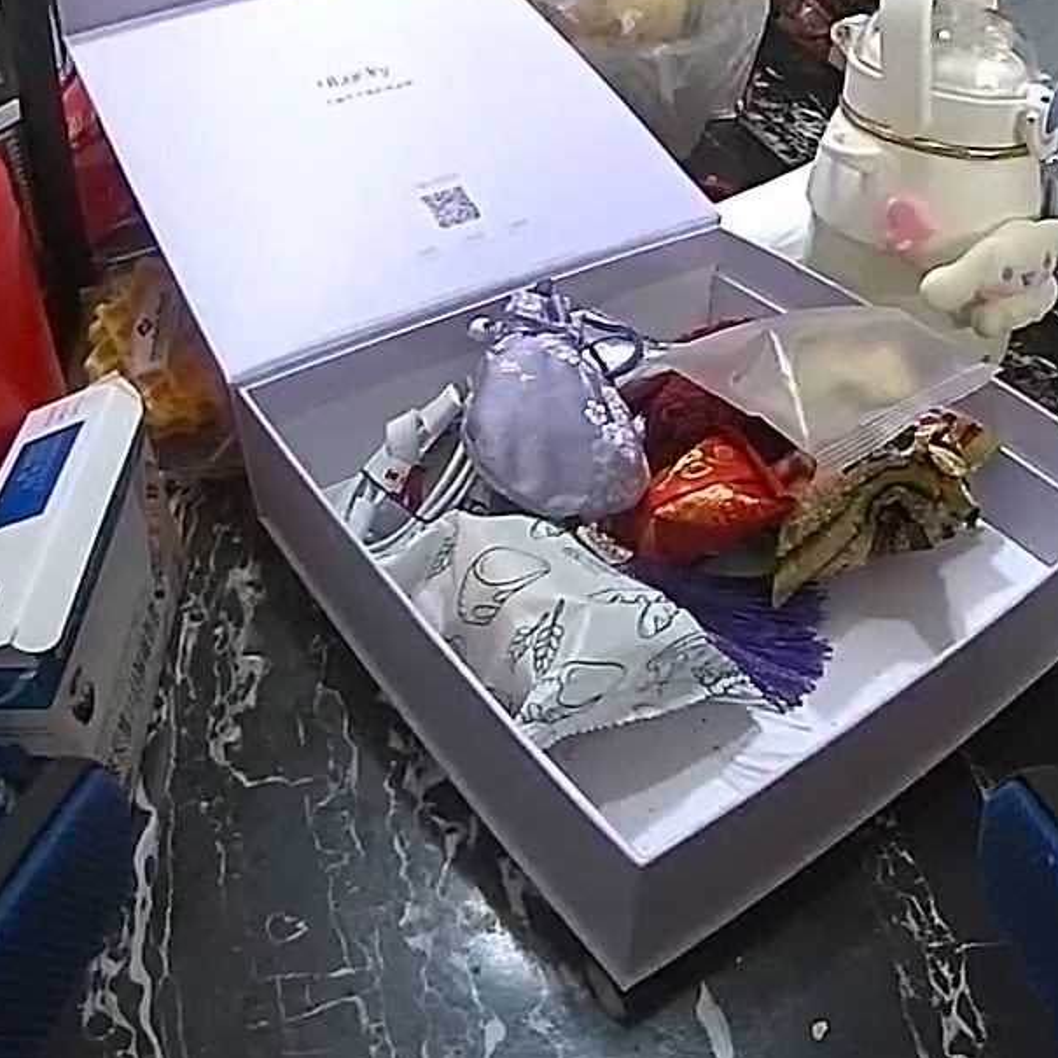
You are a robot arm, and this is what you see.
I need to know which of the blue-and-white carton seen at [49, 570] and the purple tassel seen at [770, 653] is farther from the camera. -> The purple tassel
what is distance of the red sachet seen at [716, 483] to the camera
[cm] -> Approximately 33.6 cm
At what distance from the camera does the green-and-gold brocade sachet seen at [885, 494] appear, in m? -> Approximately 0.327 m
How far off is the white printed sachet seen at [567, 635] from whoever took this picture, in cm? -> Approximately 26.7 cm
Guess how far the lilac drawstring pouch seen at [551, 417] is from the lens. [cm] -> Approximately 31.6 cm
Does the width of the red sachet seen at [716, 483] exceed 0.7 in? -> Yes
